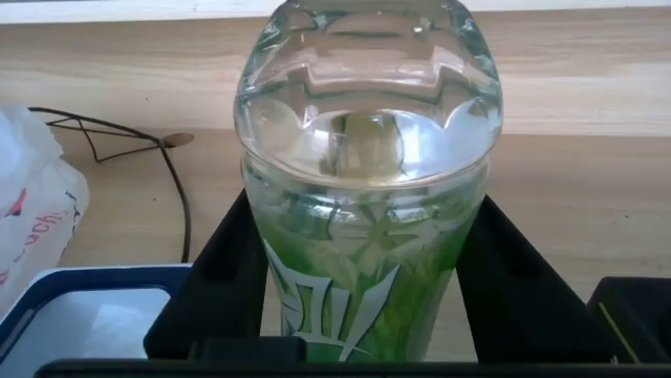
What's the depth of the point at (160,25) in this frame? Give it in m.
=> 0.434
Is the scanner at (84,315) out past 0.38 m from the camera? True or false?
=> false
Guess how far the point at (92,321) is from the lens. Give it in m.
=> 0.161
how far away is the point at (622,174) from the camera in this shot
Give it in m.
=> 0.362
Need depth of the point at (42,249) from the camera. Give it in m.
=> 0.268
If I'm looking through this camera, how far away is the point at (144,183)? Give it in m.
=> 0.394
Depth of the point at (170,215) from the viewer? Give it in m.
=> 0.341
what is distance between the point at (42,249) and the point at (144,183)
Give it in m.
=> 0.137
